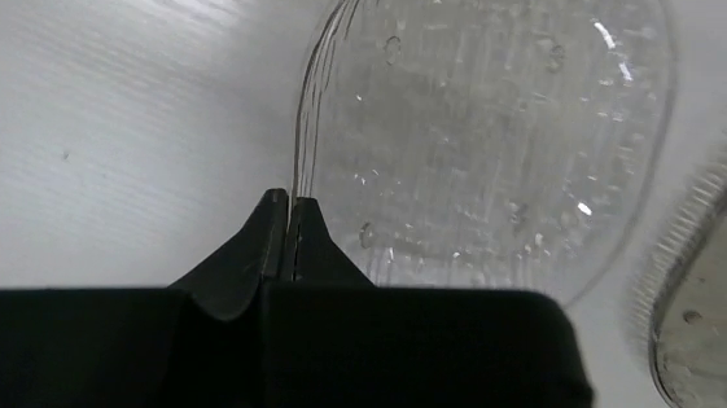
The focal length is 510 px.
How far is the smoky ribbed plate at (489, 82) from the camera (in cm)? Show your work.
True size: about 13.8 cm
Opposite edges: (304, 78), (664, 129)
Apparent size = sqrt((664 - 304)^2 + (129 - 78)^2) = 364 px
Distance from the camera = focal length * true size / apparent size = 510 * 13.8 / 364 = 19.3 cm
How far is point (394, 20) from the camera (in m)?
0.172
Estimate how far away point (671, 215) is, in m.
0.204
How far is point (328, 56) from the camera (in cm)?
17.6
